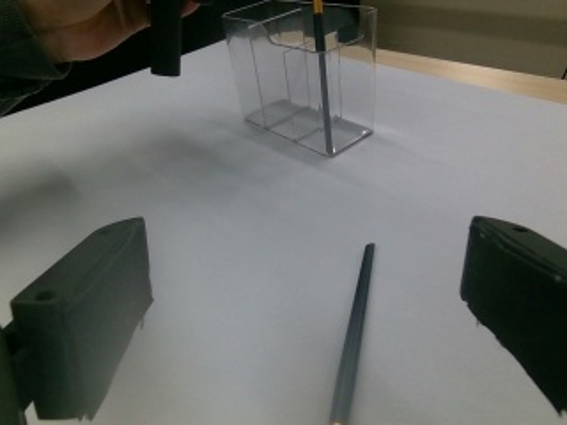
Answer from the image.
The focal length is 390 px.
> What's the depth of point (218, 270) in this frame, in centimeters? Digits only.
23.4
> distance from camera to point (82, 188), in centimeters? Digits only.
33.0
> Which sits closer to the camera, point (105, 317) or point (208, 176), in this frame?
point (105, 317)
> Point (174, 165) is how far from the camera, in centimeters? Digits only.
34.0
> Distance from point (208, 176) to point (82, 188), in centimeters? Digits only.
11.4
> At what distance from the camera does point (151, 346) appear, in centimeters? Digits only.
19.8
